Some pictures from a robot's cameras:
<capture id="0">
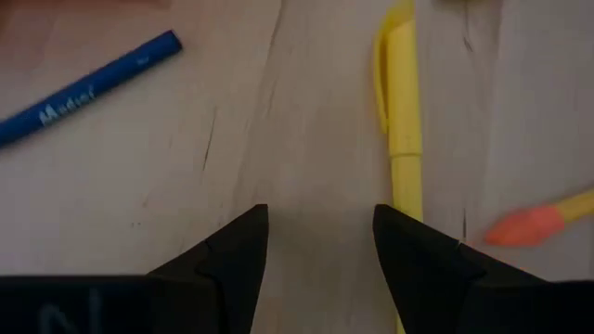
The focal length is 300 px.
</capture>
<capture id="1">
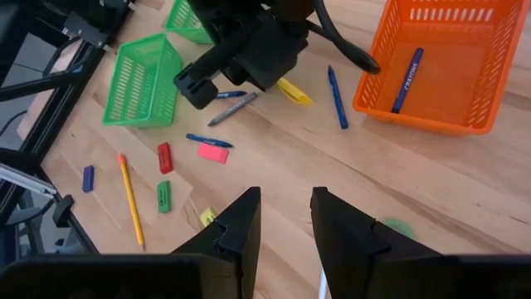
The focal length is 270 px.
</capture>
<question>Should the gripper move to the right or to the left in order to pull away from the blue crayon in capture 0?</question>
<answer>Right</answer>
